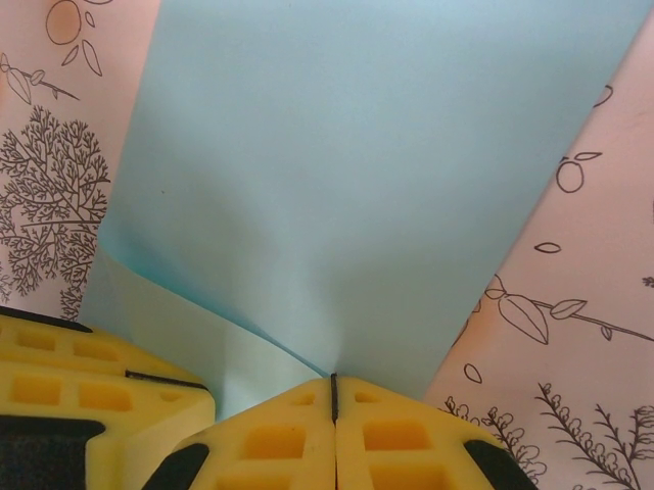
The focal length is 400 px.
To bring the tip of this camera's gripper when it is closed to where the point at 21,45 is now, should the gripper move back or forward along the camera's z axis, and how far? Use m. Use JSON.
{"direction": "forward", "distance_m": 0.018}

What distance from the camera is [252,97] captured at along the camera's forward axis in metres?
0.091

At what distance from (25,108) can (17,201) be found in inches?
1.11

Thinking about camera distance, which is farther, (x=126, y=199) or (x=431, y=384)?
(x=126, y=199)

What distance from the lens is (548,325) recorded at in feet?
0.254

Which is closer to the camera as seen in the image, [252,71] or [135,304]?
[252,71]

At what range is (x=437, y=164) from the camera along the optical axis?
8.0 centimetres

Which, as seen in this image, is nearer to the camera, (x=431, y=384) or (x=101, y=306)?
(x=431, y=384)

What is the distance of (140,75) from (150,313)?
0.206ft

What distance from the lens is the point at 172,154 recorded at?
10.0 cm

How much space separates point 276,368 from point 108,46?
0.093 m

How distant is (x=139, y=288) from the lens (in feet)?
0.361

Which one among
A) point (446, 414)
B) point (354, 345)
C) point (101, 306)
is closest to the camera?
point (446, 414)

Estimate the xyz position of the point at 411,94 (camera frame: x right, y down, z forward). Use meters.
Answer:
(0.016, -0.030, 0.080)

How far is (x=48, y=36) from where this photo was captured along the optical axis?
0.108m

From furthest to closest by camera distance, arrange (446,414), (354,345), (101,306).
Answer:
(101,306) → (354,345) → (446,414)

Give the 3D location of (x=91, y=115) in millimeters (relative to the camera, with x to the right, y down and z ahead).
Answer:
(-65, -35, 107)

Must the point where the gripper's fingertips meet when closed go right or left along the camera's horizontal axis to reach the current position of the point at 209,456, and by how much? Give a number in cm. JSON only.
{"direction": "left", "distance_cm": 1.9}

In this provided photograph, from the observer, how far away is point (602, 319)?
74 millimetres

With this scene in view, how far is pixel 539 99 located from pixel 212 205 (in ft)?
0.244

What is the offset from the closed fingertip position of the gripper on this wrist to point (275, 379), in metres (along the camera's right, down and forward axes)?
(-0.015, -0.002, 0.007)

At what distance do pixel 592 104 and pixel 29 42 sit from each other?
141 mm

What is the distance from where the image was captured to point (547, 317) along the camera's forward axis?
0.254ft

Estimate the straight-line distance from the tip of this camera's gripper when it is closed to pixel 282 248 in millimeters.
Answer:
37

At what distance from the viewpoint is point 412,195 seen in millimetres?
82

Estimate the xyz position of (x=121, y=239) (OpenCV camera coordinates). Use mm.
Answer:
(-58, -1, 110)

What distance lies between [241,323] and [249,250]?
0.019 m
